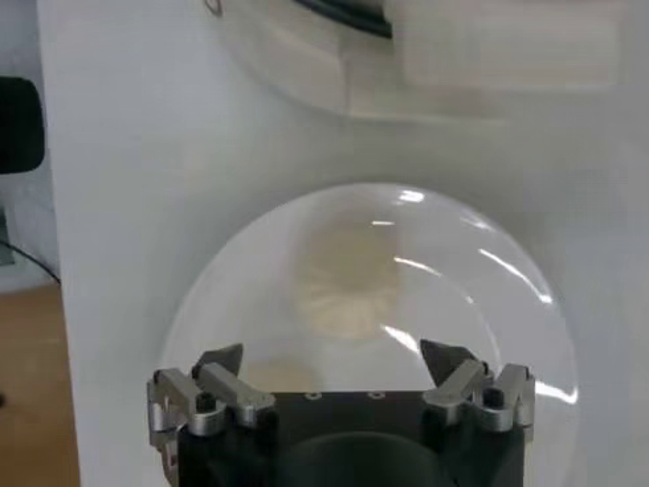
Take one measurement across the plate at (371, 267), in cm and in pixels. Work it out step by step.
Real span ≈ 27.9 cm
Edge pixels: (219, 254), (575, 367)
Apparent span = √((575 − 219)² + (367 − 254)²) = 374 px
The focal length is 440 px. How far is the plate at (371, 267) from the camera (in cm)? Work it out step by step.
Depth = focal length × real span ÷ apparent span = 440 × 27.9 ÷ 374 = 32.8 cm
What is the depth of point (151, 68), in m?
0.33
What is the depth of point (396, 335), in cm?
33.5
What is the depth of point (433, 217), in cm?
32.2
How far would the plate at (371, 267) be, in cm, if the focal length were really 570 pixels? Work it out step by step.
Depth = focal length × real span ÷ apparent span = 570 × 27.9 ÷ 374 = 42.5 cm
